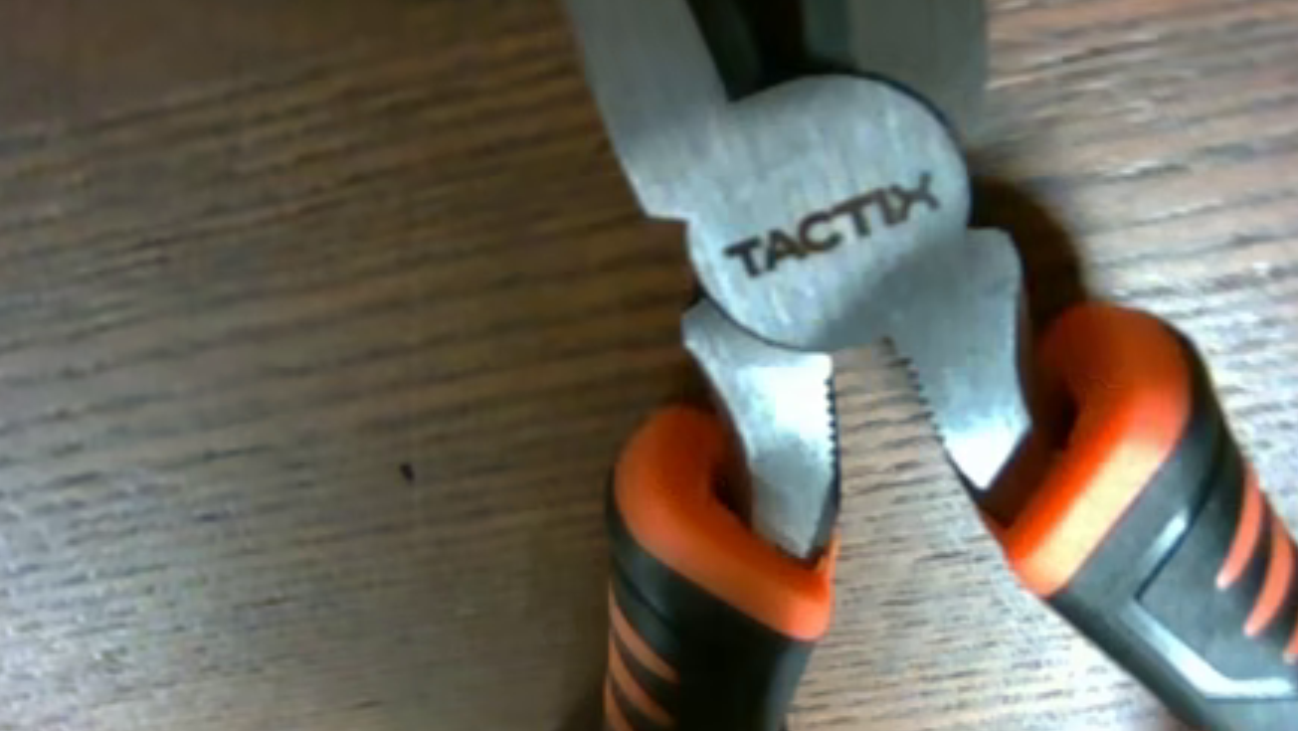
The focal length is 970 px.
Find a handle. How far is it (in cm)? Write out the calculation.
Pixel: (717, 607)
Edges: (607, 684), (792, 690)
Span in the image = √((792 − 607)² + (690 − 684)²) = 185 px
Physical span ≈ 1.5 cm
Depth = focal length × physical span ÷ span in the image = 970 × 1.5 ÷ 185 = 7.9 cm
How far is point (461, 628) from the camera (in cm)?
8.9
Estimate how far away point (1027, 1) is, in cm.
6.2
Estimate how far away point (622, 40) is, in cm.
6.1
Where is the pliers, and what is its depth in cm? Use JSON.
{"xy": [777, 10], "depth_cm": 6.0}
